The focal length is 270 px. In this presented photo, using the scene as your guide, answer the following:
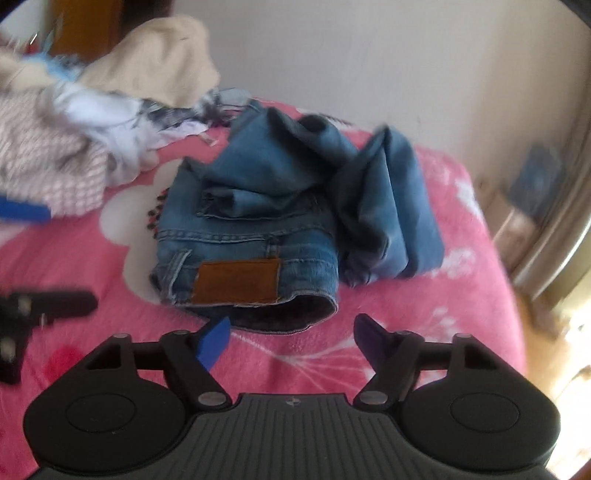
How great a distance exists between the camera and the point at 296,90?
1.40 meters

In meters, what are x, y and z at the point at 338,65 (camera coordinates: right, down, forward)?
(0.250, -1.006, 1.253)

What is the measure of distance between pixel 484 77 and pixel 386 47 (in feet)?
1.91

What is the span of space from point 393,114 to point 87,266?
5.155 ft

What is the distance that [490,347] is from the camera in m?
0.25

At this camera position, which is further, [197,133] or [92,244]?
[197,133]

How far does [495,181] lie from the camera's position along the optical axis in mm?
1345

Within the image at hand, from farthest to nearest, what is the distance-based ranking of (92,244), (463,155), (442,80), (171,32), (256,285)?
(463,155), (442,80), (171,32), (92,244), (256,285)

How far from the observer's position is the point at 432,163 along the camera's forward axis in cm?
65.0

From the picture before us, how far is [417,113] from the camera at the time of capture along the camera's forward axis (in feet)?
4.25

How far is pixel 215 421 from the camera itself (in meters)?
0.05

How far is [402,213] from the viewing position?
0.795 feet

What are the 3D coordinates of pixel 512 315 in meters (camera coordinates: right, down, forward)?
(0.319, 0.097, 0.293)

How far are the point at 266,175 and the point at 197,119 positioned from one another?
0.30 m

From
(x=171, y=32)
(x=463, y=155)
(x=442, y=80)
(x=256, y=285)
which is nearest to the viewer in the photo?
(x=256, y=285)

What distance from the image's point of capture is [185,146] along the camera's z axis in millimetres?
428

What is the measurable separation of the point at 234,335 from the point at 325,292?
91mm

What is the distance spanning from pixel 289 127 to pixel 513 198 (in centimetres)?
155.3

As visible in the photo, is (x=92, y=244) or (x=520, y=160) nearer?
(x=92, y=244)

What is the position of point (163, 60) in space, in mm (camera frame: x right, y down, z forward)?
(-218, -316, 341)

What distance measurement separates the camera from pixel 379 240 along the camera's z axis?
0.685 ft

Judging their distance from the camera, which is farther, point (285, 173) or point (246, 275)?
point (285, 173)

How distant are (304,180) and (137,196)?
0.22 metres
